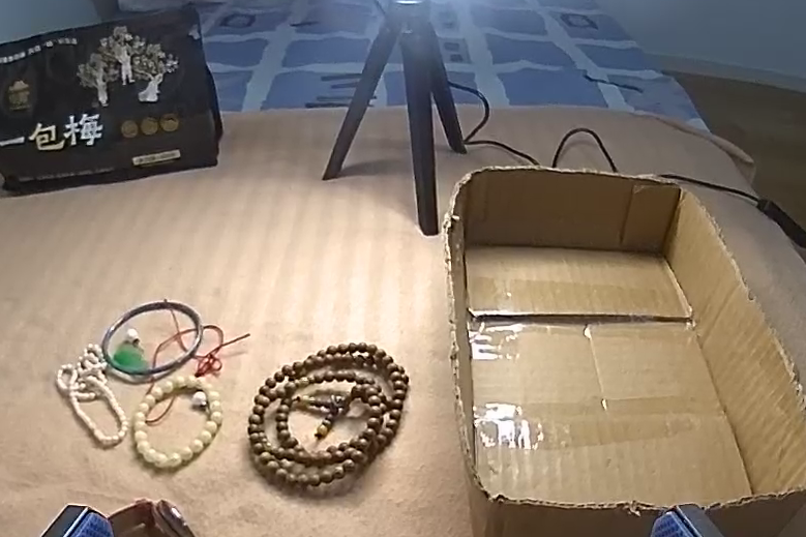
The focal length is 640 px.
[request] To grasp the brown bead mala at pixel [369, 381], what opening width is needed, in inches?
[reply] around 3.8 inches
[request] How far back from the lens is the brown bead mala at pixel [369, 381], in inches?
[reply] around 14.2 inches
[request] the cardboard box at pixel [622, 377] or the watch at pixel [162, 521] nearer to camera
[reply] the watch
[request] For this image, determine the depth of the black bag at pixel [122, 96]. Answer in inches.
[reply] around 20.8 inches
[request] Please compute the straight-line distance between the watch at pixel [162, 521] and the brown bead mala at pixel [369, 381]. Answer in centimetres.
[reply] around 14.0 centimetres
